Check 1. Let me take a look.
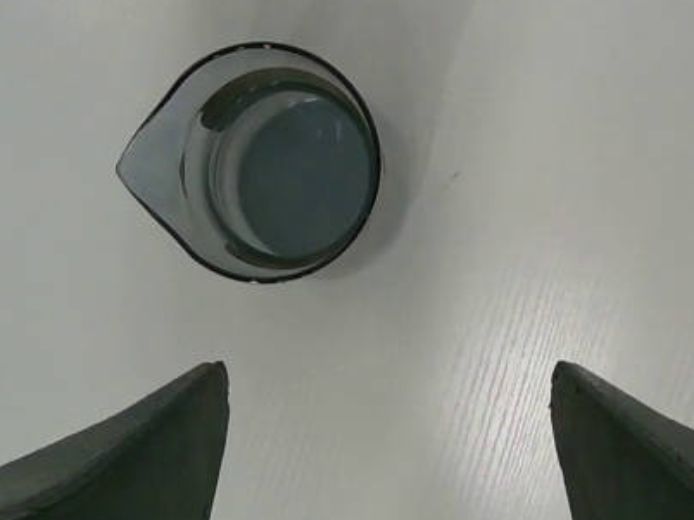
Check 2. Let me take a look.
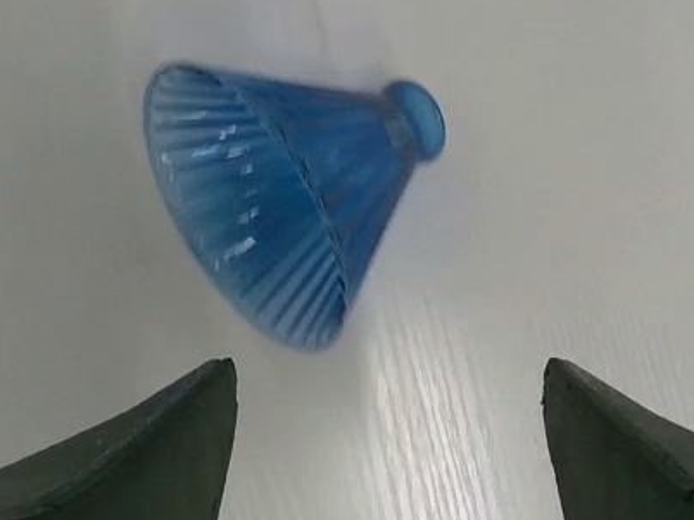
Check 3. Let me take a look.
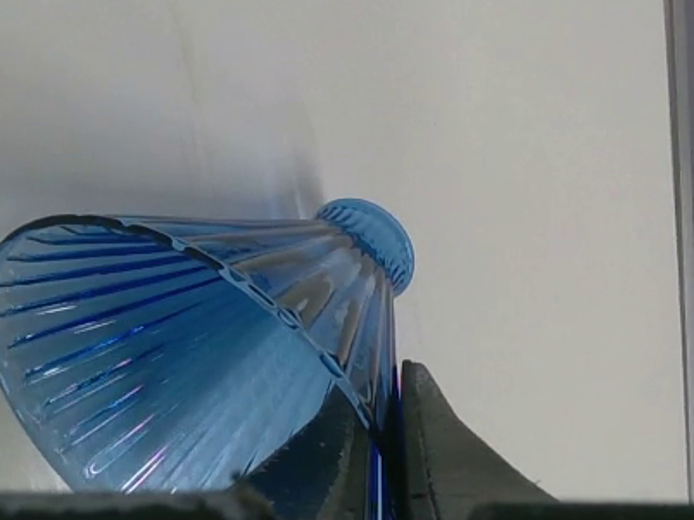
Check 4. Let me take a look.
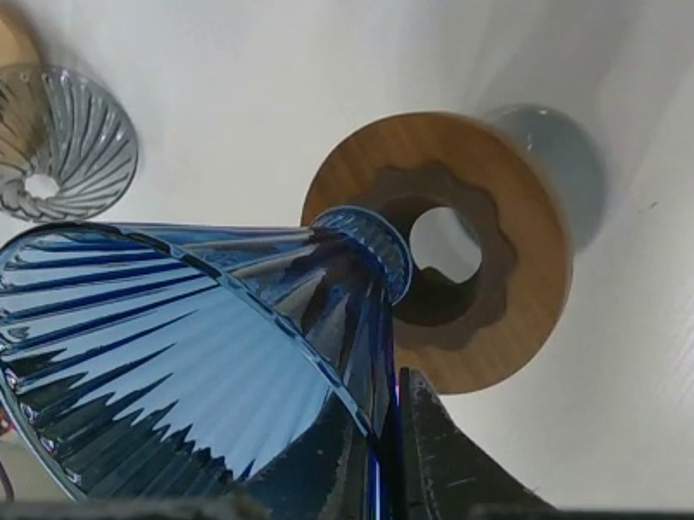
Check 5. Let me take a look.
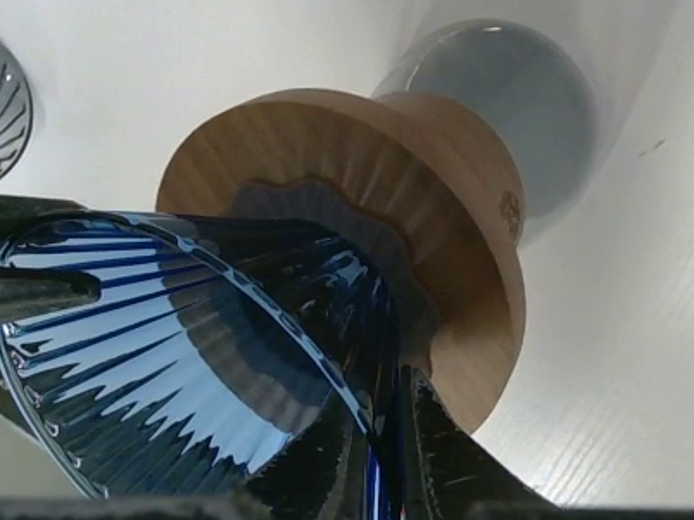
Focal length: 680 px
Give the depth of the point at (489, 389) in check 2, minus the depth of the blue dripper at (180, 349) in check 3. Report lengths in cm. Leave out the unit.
8.9
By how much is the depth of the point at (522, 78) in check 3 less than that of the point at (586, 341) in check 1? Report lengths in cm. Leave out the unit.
7.9
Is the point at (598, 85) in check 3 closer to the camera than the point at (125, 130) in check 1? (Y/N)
Y.
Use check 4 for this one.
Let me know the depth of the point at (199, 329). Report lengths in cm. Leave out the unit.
17.2
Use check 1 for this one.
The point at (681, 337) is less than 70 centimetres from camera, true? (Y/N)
Y.
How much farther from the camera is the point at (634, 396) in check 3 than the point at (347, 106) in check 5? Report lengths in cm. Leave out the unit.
16.5
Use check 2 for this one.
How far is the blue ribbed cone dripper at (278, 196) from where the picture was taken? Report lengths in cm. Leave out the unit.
24.1
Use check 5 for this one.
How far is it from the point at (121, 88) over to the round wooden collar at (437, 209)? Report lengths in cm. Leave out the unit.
27.4
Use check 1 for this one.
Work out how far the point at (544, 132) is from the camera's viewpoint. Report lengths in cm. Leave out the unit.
32.0
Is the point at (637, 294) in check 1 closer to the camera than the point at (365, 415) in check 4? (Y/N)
N.
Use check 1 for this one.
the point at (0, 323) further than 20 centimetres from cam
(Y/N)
Y.
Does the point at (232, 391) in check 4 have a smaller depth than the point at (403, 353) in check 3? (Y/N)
Y.
